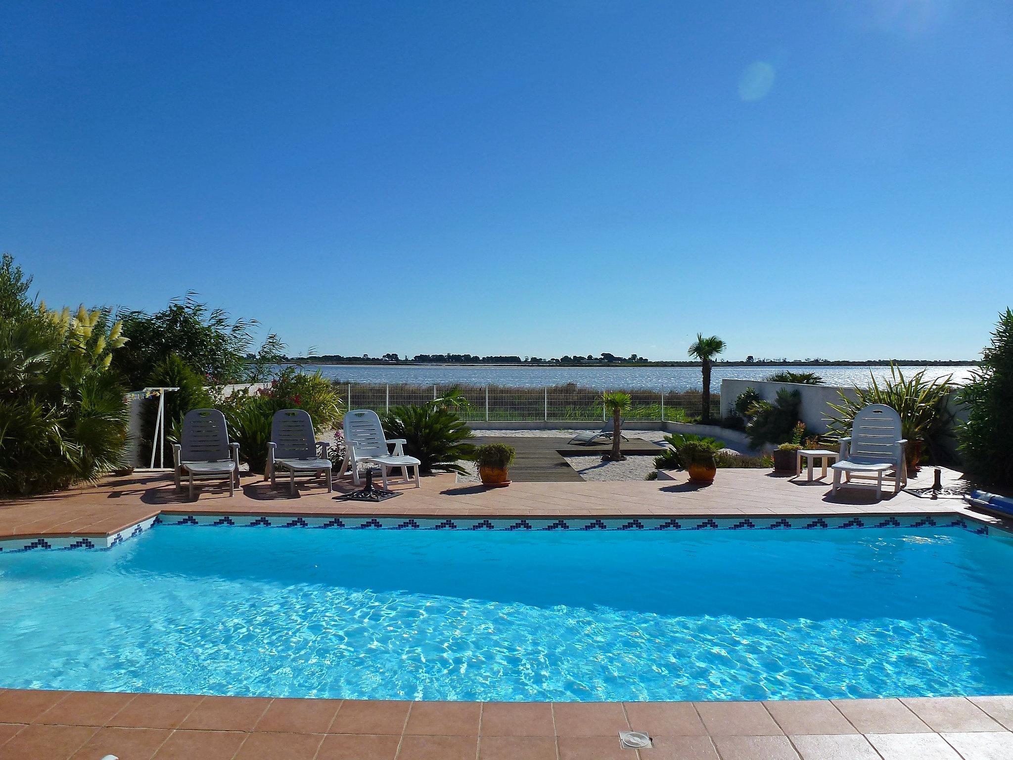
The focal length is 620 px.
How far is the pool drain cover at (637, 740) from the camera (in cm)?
231.6
